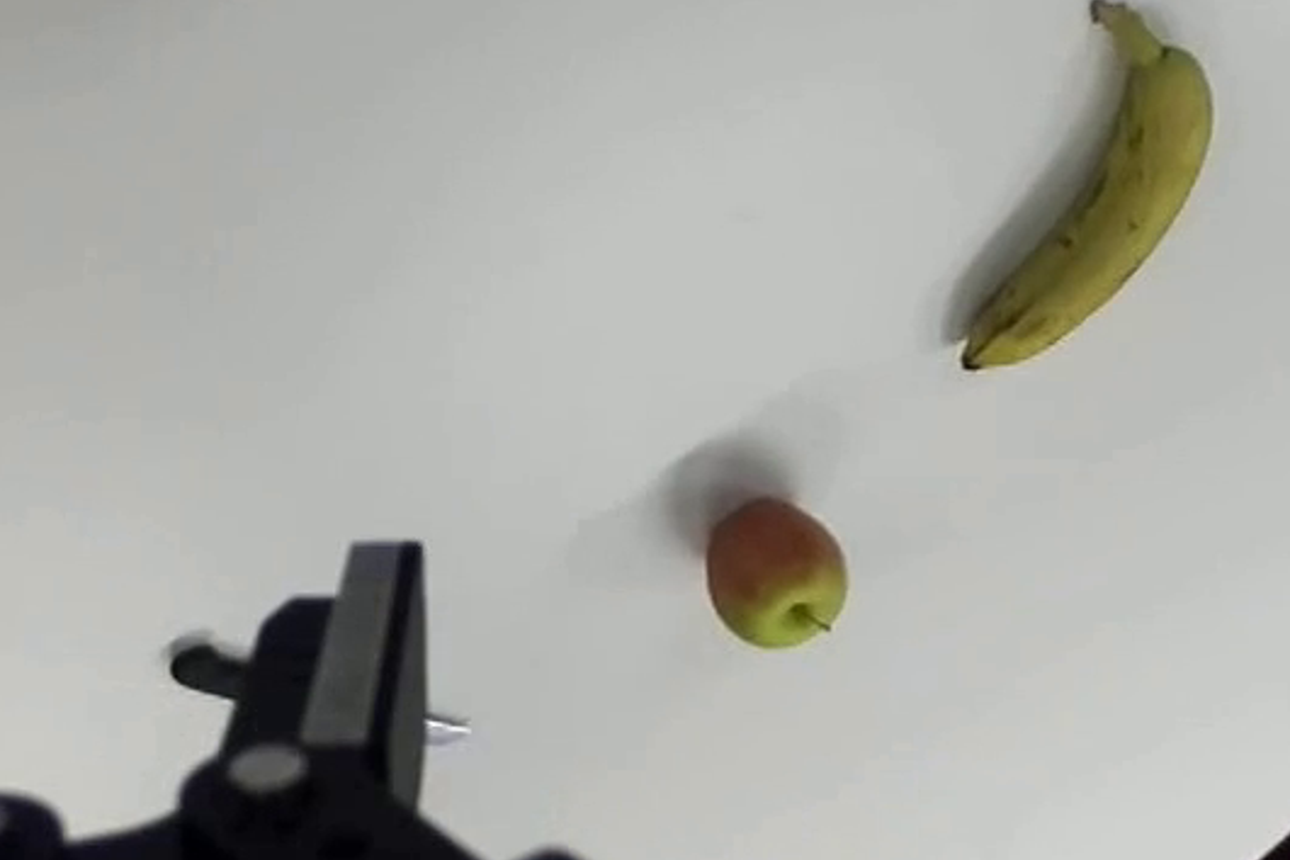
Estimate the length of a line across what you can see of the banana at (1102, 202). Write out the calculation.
Physical size ≈ 14.7 cm
Endpoints: (1047, 349), (1162, 45)
Apparent size = √((1162 − 1047)² + (349 − 45)²) = 325 px
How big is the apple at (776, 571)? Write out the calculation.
Physical size ≈ 7.1 cm
Endpoints: (776, 499), (776, 647)
Apparent size = 647 − 499 = 148 px
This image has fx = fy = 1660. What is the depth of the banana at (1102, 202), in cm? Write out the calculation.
Distance = focal length × physical size / apparent size = 1660 × 14.7 / 325 = 75.1 cm
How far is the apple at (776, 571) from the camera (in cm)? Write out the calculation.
Distance = focal length × physical size / apparent size = 1660 × 7.1 / 148 = 79.6 cm
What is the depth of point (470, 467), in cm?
76.8
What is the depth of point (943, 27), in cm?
70.1
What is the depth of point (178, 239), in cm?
65.5
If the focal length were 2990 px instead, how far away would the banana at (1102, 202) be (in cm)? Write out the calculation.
Distance = focal length × physical size / apparent size = 2990 × 14.7 / 325 = 135.2 cm
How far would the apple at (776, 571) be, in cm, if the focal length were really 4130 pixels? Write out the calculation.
Distance = focal length × physical size / apparent size = 4130 × 7.1 / 148 = 198.1 cm
